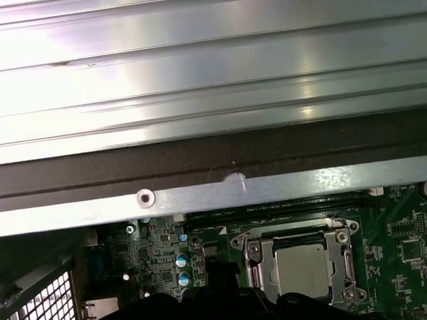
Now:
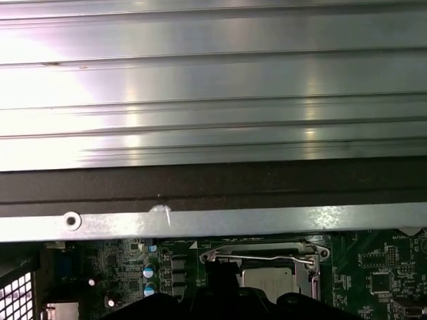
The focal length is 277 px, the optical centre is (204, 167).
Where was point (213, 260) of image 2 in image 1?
[244, 243]
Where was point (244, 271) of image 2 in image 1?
[276, 252]
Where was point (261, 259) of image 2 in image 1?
[291, 238]
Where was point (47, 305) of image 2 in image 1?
[86, 303]
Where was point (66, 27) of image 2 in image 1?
[71, 24]
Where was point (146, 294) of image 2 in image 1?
[181, 283]
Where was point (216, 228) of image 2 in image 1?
[293, 191]
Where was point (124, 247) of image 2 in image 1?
[153, 239]
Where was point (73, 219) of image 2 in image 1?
[147, 196]
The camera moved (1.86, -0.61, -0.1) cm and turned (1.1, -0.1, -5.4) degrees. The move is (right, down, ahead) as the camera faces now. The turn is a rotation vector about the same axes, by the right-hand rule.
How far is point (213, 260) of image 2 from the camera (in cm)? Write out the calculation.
Match in image 1: (244, 243)
Lens distortion: small
With the camera's turn undone = (244, 243) rotated by (-1.1, 0.1, 5.4) degrees = (237, 252)
Parallax in x = 237 - 213 = 24 px
Pixels from centre = 237 - 204 = 33 px
Depth = (focal length * move right - pixels from centre * move ahead) / parallax = (277 * 1.86 - 33 * (-0.1)) / 24 = (515.22 - (-3.3)) / 24 = 518.52 / 24 = 21.6 cm
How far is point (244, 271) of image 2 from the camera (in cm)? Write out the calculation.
Match in image 1: (276, 252)
Lens distortion: small
With the camera's turn undone = (276, 252) rotated by (-1.1, 0.1, 5.4) degrees = (268, 264)
Parallax in x = 268 - 244 = 24 px
Pixels from centre = 268 - 204 = 64 px
Depth = (focal length * move right - pixels from centre * move ahead) / parallax = (277 * 1.86 - 64 * (-0.1)) / 24 = (515.22 - (-6.4)) / 24 = 521.62 / 24 = 21.7 cm
